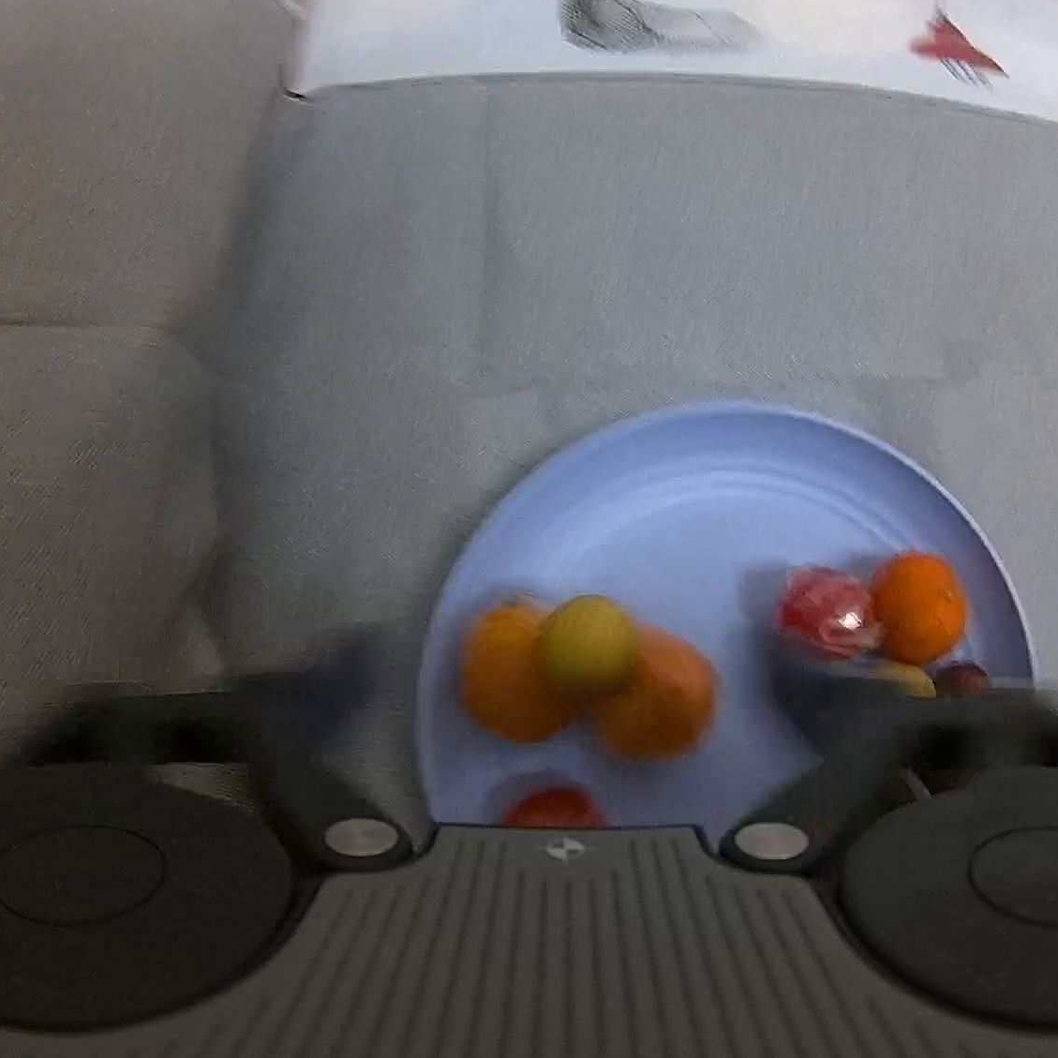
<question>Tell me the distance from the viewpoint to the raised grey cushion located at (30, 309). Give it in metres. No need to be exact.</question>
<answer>0.14 m from the camera.</answer>
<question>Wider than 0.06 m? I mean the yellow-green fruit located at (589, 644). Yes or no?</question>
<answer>no</answer>
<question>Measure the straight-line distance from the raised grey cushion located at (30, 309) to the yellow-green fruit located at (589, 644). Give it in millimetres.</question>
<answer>176 mm</answer>
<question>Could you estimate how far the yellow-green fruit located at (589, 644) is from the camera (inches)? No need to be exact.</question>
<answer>I'd say 7 in.</answer>
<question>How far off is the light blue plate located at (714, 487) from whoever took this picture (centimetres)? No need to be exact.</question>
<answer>The light blue plate located at (714, 487) sits about 24 cm away.</answer>
